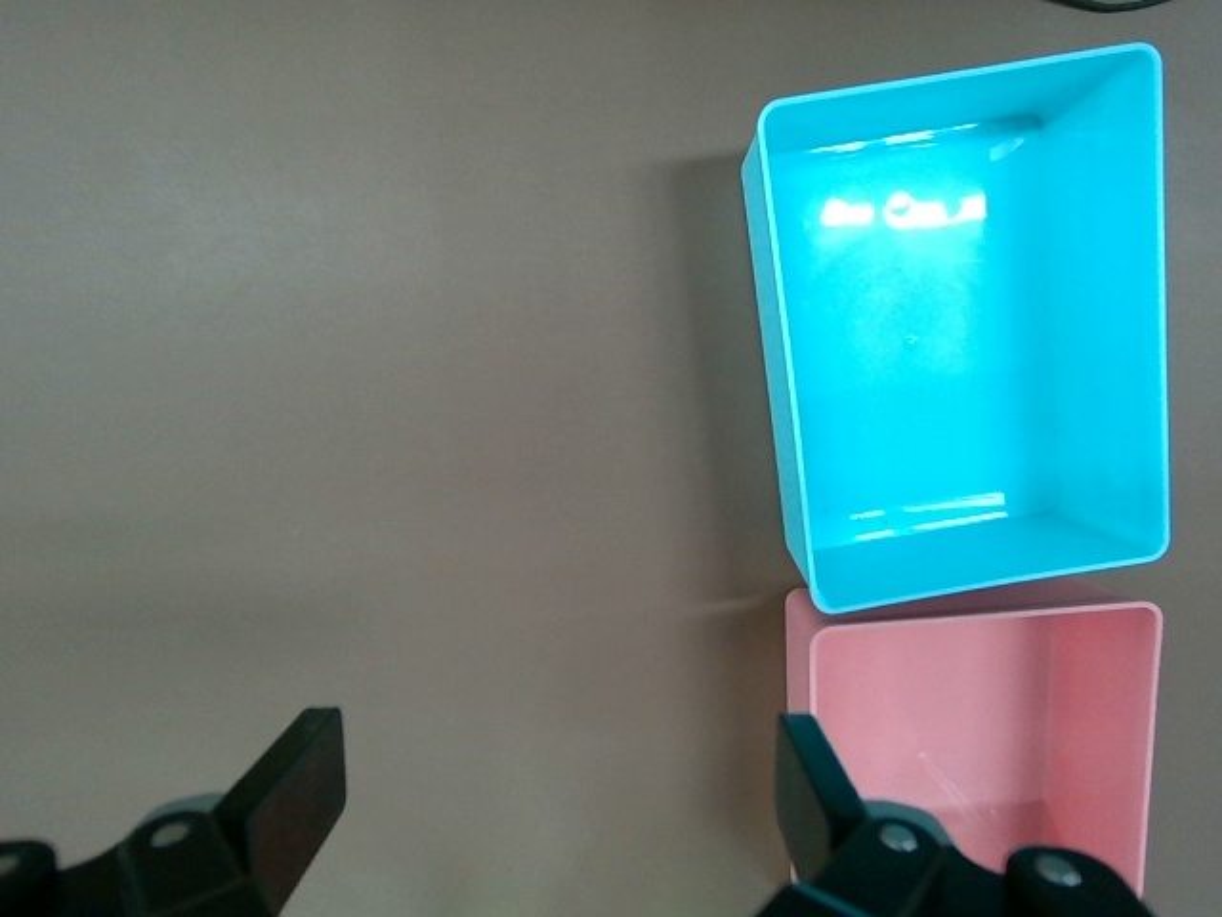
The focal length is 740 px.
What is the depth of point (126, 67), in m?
0.503
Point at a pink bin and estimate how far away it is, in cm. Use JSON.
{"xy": [995, 707], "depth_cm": 59.6}
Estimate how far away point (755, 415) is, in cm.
55.7
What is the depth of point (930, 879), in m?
0.097
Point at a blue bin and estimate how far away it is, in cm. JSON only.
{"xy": [957, 228], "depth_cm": 53.9}
